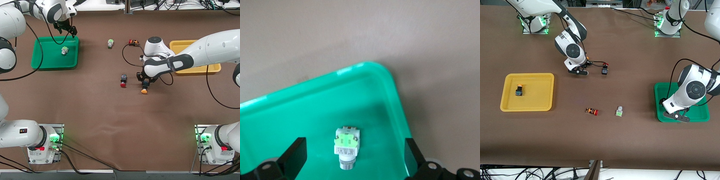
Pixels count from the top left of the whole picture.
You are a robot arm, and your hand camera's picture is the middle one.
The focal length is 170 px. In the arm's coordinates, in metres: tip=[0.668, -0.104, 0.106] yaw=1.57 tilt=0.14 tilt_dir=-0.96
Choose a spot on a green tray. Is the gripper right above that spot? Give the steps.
Green tray: pixel (288, 111)
Where the gripper would land: (368, 105)
Offset right in the image ≈ -0.141 m
Offset up in the image ≈ -0.014 m
Image right, in the arm's axes = (cos(yaw), sin(yaw)) = (cos(1.57), sin(1.57)) = (0.001, 1.000)
Image up, in the arm's axes = (-sin(yaw), cos(yaw)) = (-1.000, 0.001)
Move = offset right × image right + offset up × image up = -0.141 × (0.001, 1.000) + (-0.014) × (-1.000, 0.001) = (0.014, -0.141) m
Target = tip + move = (0.668, -0.104) + (0.014, -0.141) = (0.682, -0.245) m
Length of the move = √(0.014² + (-0.141)²) = 0.142 m
Lined up (within 0.02 m)? 0.142 ≥ 0.02, so no
